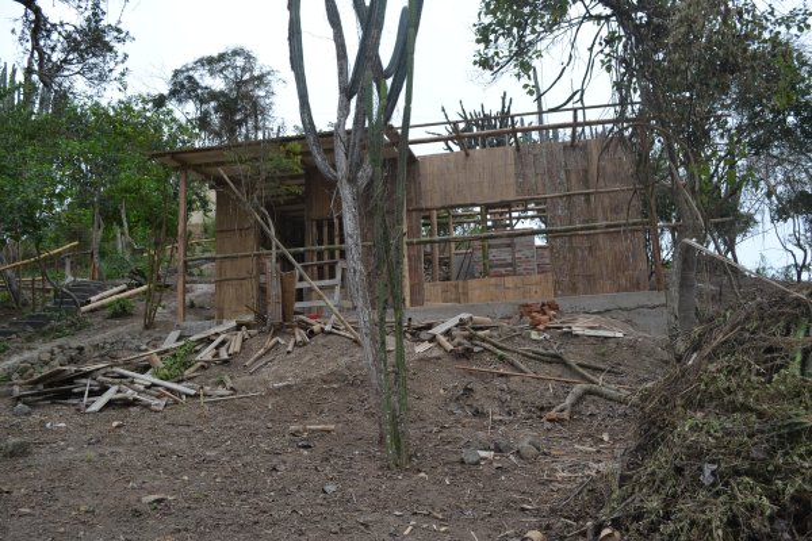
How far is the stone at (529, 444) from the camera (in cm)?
708.0
